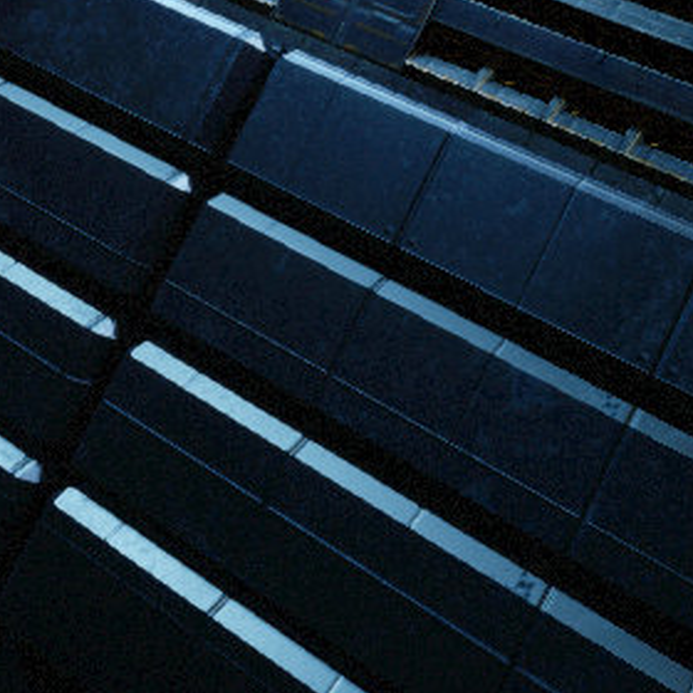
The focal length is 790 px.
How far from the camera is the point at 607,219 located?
3.74 meters

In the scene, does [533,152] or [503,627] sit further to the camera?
[533,152]

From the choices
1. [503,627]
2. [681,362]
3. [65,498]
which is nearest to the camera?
[681,362]

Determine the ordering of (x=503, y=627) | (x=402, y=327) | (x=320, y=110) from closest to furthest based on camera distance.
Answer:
1. (x=503, y=627)
2. (x=402, y=327)
3. (x=320, y=110)

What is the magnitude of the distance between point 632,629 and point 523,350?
4.68ft

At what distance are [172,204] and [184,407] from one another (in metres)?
1.18

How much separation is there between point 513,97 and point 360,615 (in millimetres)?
2915

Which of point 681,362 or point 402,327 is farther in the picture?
point 402,327

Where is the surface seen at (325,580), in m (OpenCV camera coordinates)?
(-0.06, 1.15, 4.31)

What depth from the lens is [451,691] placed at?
4.01m

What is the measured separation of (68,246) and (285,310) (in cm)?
150

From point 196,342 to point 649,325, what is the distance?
2.52 meters

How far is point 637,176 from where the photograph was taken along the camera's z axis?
4486 millimetres

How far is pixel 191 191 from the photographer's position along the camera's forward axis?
4.91m

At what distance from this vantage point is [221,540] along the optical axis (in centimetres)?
458

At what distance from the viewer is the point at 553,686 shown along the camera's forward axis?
3793mm

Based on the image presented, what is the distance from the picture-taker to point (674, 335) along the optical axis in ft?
11.8

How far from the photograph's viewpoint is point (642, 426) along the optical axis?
3.66m

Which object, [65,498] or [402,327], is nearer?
[402,327]

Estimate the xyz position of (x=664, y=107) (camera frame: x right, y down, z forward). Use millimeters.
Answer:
(1760, -1328, 4039)

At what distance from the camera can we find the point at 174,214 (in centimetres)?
492

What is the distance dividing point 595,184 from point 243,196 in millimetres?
2134

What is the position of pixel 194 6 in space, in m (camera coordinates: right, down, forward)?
(-0.91, -2.11, 4.97)
